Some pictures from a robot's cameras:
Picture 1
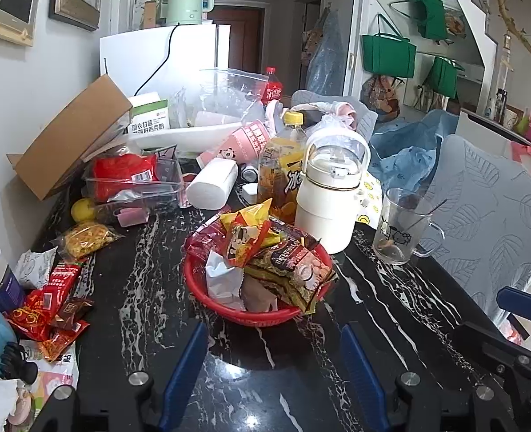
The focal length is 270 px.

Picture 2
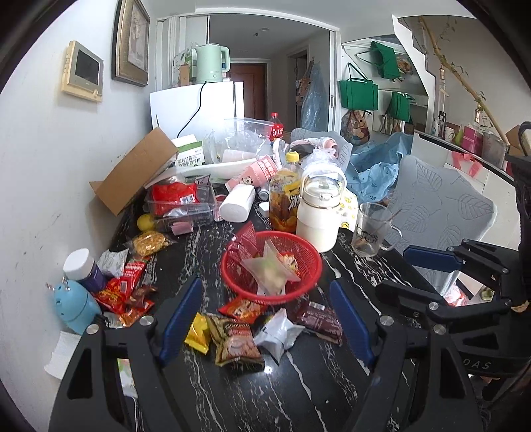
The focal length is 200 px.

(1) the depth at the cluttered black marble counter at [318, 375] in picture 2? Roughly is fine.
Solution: About 9 inches.
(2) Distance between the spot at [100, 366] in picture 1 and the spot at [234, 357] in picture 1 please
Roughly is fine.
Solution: About 6 inches.
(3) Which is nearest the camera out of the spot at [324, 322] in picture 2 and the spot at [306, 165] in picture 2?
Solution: The spot at [324, 322] in picture 2.
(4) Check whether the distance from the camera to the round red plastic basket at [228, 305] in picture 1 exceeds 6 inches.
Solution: Yes.
